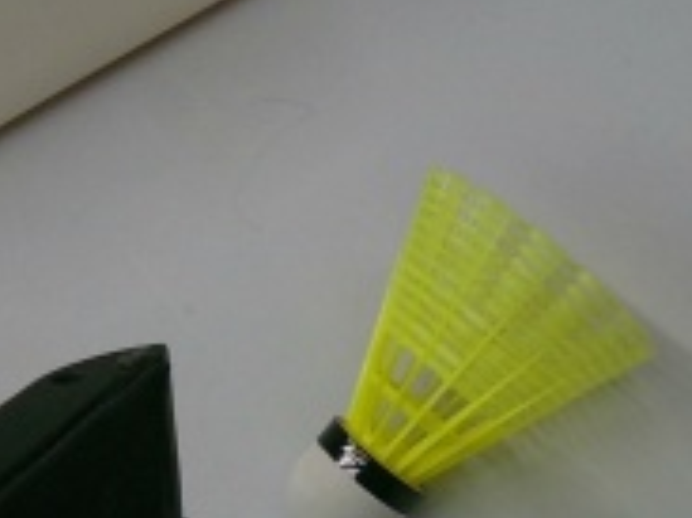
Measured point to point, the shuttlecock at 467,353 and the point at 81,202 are 0.173 m apart.
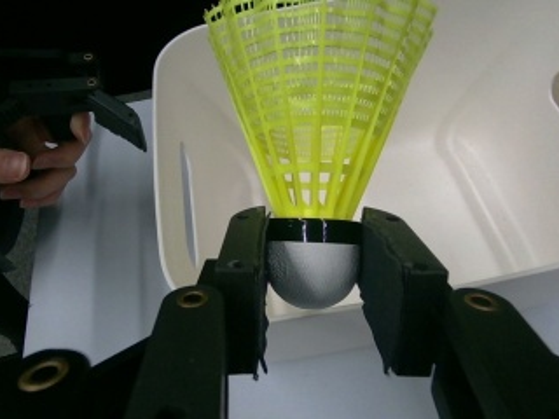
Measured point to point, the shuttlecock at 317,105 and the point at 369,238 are 0.034 m apart.
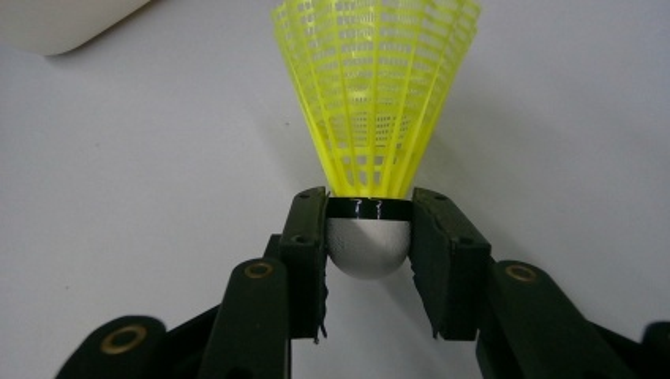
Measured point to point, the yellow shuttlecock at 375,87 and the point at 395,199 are 0.028 m apart.
